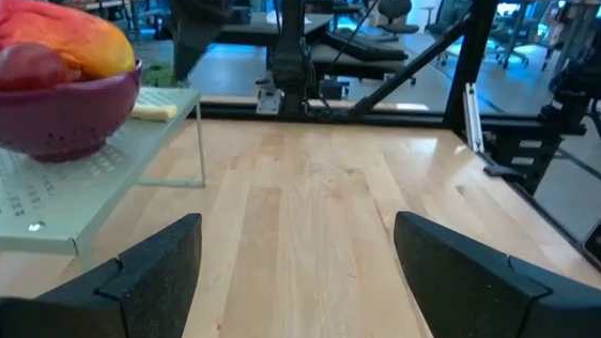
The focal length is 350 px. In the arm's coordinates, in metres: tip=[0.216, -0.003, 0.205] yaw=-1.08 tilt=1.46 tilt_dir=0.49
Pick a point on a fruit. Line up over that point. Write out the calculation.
Fruit: pixel (60, 32)
Going straight down, the gripper lands: below the picture
Offset right in the picture ≈ -0.158 m
Offset up in the picture ≈ 0.171 m
Picture right, in the arm's axes = (cos(yaw), sin(yaw)) = (cos(-1.08), sin(-1.08)) = (0.471, -0.882)
Picture up, in the arm's axes = (-sin(yaw), cos(yaw)) = (0.882, 0.471)
Move = offset right × picture right + offset up × picture up = -0.158 × (0.471, -0.882) + 0.171 × (0.882, 0.471) = (0.076, 0.220) m
New position = tip + move = (0.216, -0.003) + (0.076, 0.220) = (0.292, 0.217) m
Distance to move = √(0.076² + 0.220²) = 0.233 m
Lined up before moving (within 0.02 m)? 0.233 ≥ 0.02, so no
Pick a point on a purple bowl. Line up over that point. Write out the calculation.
Purple bowl: pixel (37, 128)
Going straight down, the gripper lands: below the picture
Offset right in the picture ≈ -0.163 m
Offset up in the picture ≈ 0.127 m
Picture right, in the arm's axes = (cos(yaw), sin(yaw)) = (cos(-1.08), sin(-1.08)) = (0.471, -0.882)
Picture up, in the arm's axes = (-sin(yaw), cos(yaw)) = (0.882, 0.471)
Move = offset right × picture right + offset up × picture up = -0.163 × (0.471, -0.882) + 0.127 × (0.882, 0.471) = (0.035, 0.204) m
New position = tip + move = (0.216, -0.003) + (0.035, 0.204) = (0.251, 0.201) m
Distance to move = √(0.035² + 0.204²) = 0.207 m
Lined up before moving (within 0.02 m)? 0.207 ≥ 0.02, so no
